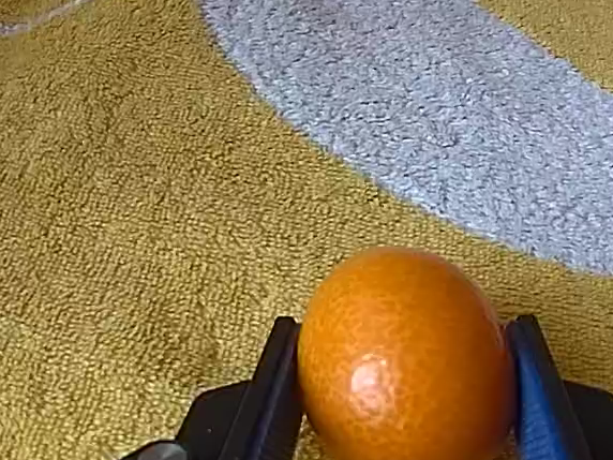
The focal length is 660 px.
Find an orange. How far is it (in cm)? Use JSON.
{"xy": [408, 388], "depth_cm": 9.7}
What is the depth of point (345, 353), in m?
0.101
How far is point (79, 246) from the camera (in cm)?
14.0
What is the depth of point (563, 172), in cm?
17.7
